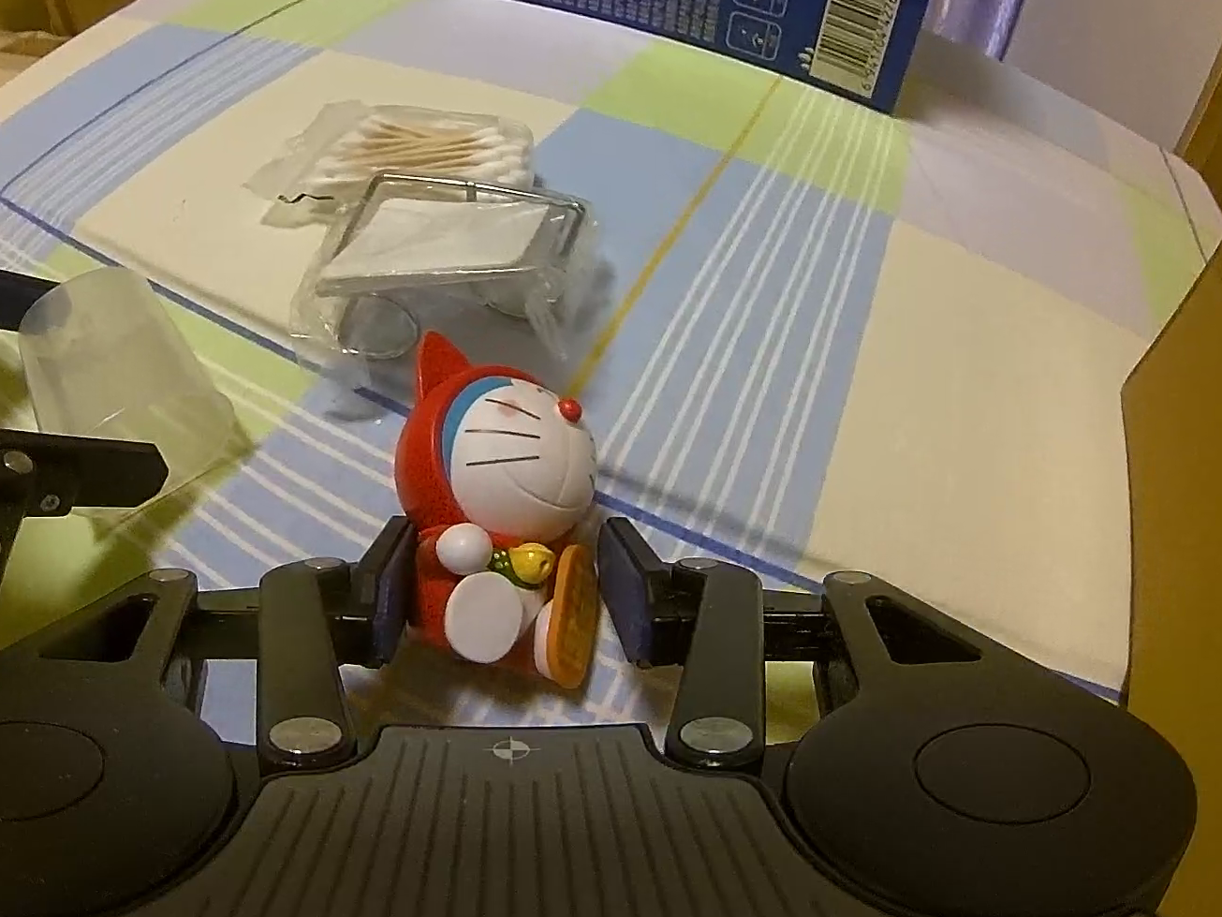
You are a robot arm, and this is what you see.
Input: Thinking about their actual sizes, which is smaller, the figurine or the cardboard box seen at (x=816, y=2)? Format: JSON
Output: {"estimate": "figurine"}
Input: i need to know: does the figurine go farther from the camera or closer to the camera when it's moved to the cardboard box seen at (x=816, y=2)? Format: JSON
Output: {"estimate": "farther"}
Input: The figurine is fixed in place; which horizontal direction should the cardboard box seen at (x=816, y=2) be shifted to reach it? Format: JSON
Output: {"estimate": "left"}
